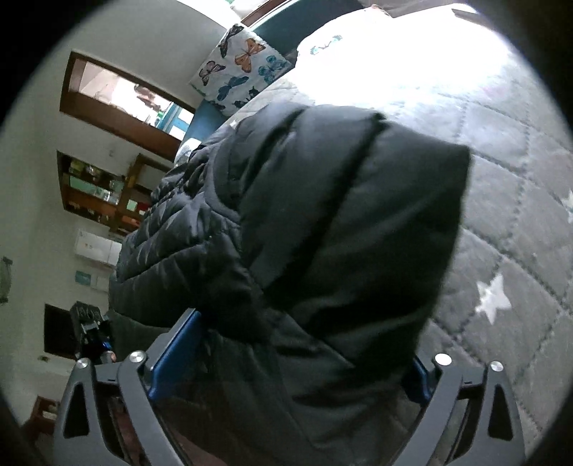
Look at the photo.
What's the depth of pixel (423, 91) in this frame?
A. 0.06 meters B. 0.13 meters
B
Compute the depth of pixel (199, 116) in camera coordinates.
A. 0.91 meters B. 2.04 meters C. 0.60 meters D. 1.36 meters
D
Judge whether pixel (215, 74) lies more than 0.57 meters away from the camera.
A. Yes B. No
A
